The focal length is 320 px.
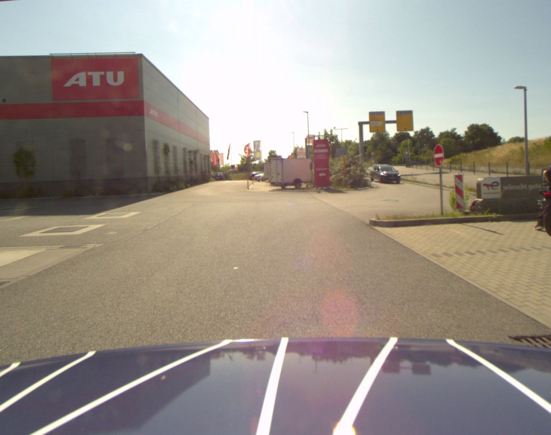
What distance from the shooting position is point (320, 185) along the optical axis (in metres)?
23.2

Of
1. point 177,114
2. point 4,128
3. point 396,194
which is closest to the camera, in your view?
point 396,194

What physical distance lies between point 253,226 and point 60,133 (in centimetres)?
1826

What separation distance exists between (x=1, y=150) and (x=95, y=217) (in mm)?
14107

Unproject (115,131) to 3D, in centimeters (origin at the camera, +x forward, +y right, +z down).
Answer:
(2086, -1046, -566)

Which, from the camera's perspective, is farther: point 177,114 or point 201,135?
point 201,135

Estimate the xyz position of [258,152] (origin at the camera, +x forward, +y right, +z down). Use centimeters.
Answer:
(6338, -339, -1324)

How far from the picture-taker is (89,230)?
32.8ft

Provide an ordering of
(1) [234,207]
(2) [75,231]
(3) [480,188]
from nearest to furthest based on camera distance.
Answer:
(3) [480,188] < (2) [75,231] < (1) [234,207]

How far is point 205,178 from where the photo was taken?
129 ft

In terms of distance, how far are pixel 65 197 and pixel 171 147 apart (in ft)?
28.5

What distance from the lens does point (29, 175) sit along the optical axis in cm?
2105

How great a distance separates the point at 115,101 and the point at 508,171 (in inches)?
1487

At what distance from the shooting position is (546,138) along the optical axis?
38.5m

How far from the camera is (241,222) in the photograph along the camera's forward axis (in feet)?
34.2

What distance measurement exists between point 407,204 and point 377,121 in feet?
110

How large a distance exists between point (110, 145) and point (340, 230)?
1831 centimetres

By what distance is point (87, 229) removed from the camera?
10.3 meters

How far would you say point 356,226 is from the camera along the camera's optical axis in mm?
8974

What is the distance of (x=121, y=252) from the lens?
7216mm

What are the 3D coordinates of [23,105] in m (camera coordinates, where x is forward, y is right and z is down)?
(20.47, -16.21, -7.22)

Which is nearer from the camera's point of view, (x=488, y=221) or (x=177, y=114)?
(x=488, y=221)

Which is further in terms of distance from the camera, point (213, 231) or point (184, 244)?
point (213, 231)
